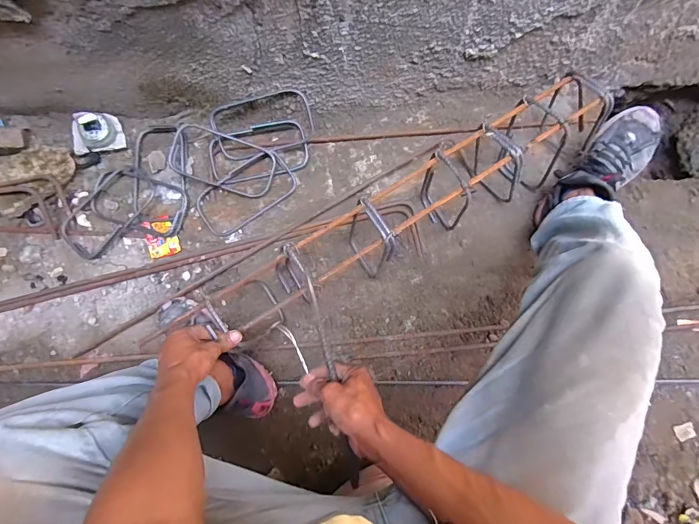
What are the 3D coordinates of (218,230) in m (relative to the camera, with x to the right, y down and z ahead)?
(-0.272, -0.066, 0.861)

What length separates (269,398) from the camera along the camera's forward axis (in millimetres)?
743

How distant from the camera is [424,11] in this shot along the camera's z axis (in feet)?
2.217

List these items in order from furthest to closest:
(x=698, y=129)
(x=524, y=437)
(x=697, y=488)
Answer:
1. (x=698, y=129)
2. (x=697, y=488)
3. (x=524, y=437)

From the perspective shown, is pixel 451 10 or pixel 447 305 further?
pixel 447 305

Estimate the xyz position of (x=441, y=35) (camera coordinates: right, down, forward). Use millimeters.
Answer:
(163, -401, 732)

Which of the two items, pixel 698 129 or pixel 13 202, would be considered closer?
pixel 13 202

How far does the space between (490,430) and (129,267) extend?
75.2cm

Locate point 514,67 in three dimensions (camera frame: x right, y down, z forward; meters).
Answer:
(0.339, -0.399, 0.848)

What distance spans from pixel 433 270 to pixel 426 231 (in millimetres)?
83

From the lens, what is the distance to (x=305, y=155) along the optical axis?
890 mm

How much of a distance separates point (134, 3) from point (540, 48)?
0.721 metres

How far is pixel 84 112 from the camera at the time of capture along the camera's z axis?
848 mm

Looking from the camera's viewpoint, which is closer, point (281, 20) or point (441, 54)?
point (281, 20)

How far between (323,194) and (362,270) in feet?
0.596

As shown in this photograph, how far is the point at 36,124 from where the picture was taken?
34.66 inches

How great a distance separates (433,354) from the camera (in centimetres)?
83.4

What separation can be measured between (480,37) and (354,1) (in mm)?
254

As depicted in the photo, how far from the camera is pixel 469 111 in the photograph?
0.937 meters

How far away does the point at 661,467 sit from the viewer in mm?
784

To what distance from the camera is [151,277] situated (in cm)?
85.6

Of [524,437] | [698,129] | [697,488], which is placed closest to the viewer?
[524,437]

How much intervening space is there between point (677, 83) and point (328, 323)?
3.229ft
